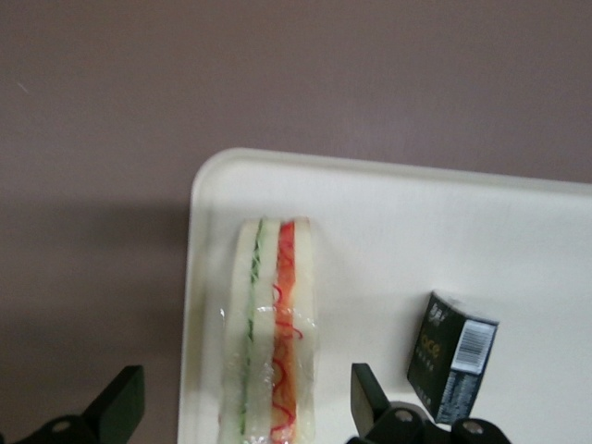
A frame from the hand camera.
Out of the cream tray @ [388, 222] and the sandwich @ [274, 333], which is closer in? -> The sandwich.
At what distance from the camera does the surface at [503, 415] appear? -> 29.0cm.
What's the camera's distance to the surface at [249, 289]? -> 21.9cm.
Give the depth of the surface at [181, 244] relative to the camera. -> 26.1cm.
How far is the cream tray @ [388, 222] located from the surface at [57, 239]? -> 24.1cm.
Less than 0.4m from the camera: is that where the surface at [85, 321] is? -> Yes.
